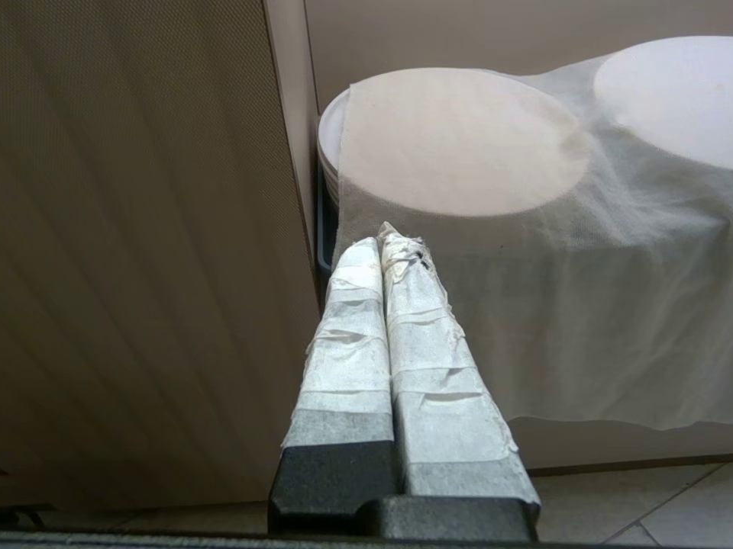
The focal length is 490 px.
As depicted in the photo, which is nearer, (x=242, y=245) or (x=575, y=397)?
(x=242, y=245)

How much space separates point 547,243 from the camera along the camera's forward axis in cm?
36.7

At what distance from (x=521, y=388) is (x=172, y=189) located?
36.3 centimetres

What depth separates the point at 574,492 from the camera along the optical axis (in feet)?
2.08

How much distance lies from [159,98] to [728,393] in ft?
1.87

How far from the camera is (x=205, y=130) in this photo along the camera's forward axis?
10.15 inches

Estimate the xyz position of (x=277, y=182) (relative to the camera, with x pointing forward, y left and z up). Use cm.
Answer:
(28.4, 5.2, 5.4)

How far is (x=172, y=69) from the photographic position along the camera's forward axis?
0.764ft

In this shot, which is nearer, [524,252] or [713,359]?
[524,252]

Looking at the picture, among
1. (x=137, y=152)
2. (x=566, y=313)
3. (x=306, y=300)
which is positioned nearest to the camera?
(x=137, y=152)

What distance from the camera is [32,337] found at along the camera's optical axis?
379 mm

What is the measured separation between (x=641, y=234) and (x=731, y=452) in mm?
445

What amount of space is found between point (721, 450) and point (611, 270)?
0.42 metres

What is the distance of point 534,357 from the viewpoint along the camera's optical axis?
443 millimetres

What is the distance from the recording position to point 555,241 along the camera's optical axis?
368mm

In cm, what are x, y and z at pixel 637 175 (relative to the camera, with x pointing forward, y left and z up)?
(40.7, -22.1, 8.1)

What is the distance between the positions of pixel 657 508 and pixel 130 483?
0.68 m

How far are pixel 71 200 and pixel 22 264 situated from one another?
0.255ft

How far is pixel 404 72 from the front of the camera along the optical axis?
0.50 metres

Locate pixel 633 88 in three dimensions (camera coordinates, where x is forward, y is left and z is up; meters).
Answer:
(0.466, -0.249, 0.174)

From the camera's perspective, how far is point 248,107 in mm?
249

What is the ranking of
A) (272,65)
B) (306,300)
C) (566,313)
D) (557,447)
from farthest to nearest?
(557,447), (566,313), (306,300), (272,65)

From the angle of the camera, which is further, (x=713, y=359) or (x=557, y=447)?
(x=557, y=447)
